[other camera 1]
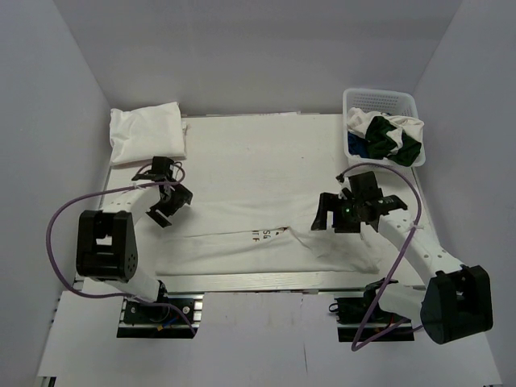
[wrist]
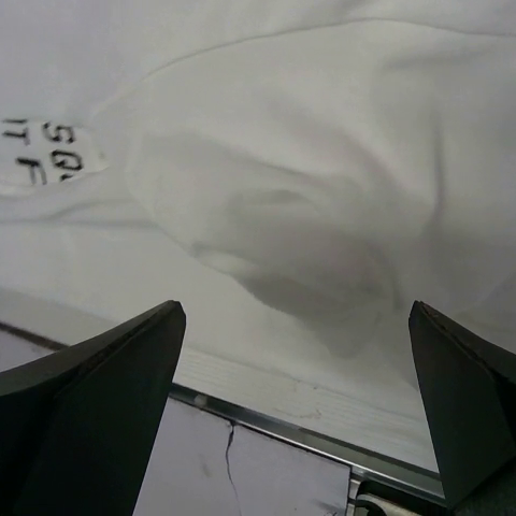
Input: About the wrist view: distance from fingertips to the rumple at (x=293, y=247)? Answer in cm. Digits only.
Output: 7.6
